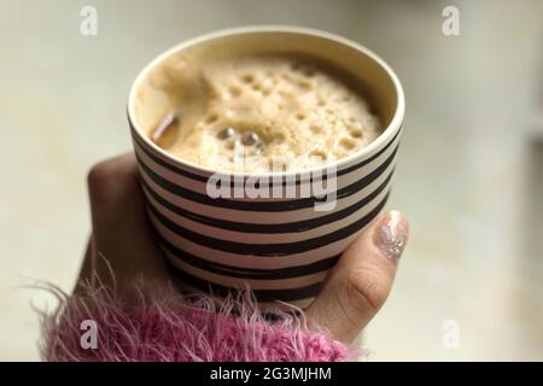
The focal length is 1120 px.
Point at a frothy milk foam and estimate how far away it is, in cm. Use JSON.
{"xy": [260, 112], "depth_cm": 38.2}
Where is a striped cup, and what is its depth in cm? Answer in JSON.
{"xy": [270, 222], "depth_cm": 34.4}
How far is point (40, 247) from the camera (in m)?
0.501
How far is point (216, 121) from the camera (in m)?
0.385
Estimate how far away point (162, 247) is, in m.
0.384
